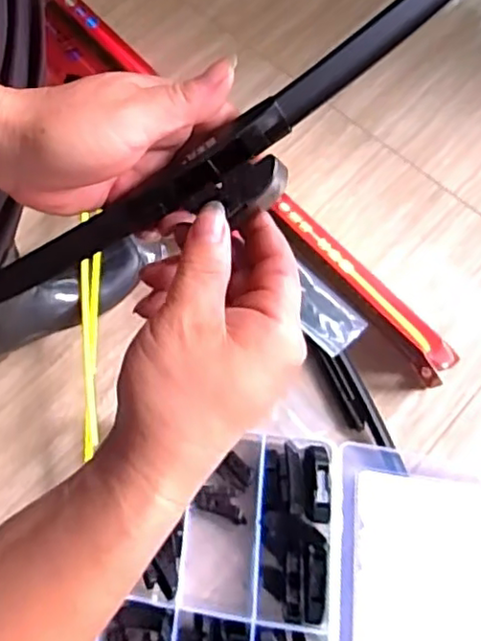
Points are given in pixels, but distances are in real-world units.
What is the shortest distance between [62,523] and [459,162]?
668 mm

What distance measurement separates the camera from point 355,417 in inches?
26.78

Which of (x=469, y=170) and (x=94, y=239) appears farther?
(x=469, y=170)

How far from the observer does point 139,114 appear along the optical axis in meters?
0.267

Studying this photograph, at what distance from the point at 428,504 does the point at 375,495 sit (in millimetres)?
51

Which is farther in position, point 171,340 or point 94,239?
point 94,239

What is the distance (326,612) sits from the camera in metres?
0.620

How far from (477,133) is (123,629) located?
671 millimetres

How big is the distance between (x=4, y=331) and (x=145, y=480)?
1.210 feet

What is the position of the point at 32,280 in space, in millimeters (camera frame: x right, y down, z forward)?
(-120, -24, 350)

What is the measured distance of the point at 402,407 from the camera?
2.293ft

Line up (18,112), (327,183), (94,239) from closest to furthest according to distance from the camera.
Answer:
(18,112) < (94,239) < (327,183)

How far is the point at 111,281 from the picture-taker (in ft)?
2.219

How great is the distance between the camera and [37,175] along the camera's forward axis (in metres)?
0.276

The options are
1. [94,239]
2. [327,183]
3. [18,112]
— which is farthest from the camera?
[327,183]

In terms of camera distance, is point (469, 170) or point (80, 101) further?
point (469, 170)

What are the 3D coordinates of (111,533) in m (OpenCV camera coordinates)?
(-0.054, 0.083, 0.274)

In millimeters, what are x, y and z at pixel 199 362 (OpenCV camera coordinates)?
(-19, 15, 275)

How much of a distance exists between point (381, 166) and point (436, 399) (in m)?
0.275

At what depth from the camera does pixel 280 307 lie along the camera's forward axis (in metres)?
0.292

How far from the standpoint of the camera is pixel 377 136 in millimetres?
789

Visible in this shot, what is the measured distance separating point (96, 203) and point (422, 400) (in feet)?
1.548

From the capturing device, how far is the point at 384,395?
2.319ft
